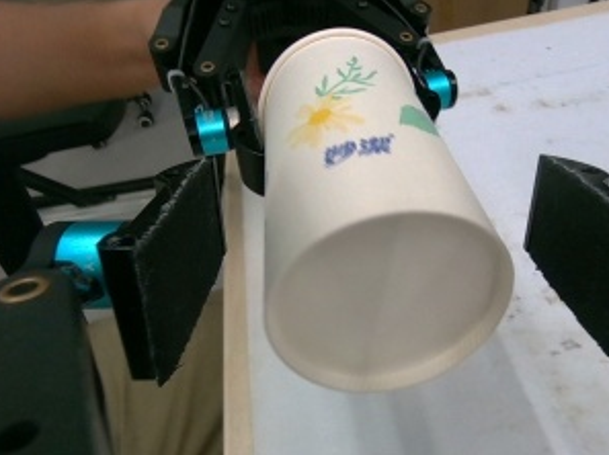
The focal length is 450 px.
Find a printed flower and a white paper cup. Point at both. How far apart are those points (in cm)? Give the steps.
Printed flower: at (327, 115), depth ≈ 9.7 cm
White paper cup: at (390, 265), depth ≈ 8.1 cm
Difference in the image plane ≈ 3.3 cm
Depth difference = 9.7 - 8.1 = 1.6 cm
Distance = √(difference in the image plane² + depth difference²) = √(3.3² + 1.6²) = 3.7 cm
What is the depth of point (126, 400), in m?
0.338
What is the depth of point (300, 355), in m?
0.089
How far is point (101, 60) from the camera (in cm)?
30.4
